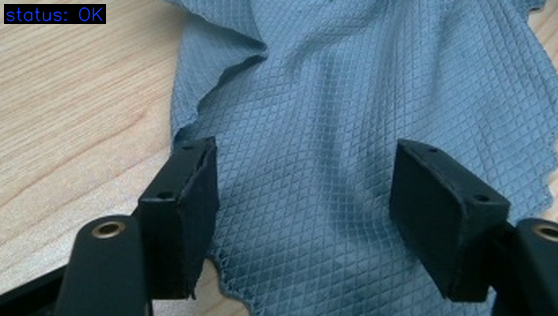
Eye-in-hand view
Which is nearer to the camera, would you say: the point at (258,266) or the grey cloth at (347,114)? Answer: The point at (258,266).
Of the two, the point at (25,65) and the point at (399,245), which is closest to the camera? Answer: The point at (399,245).
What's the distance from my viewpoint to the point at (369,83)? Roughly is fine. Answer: Roughly 5 inches.
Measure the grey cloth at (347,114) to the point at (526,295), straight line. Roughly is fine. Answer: Roughly 3 inches.
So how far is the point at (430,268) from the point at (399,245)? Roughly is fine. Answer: Roughly 1 inch.
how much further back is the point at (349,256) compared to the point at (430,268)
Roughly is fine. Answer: Roughly 1 inch.
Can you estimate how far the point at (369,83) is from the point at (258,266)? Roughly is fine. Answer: Roughly 3 inches.
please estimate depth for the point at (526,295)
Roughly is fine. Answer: Roughly 2 inches.
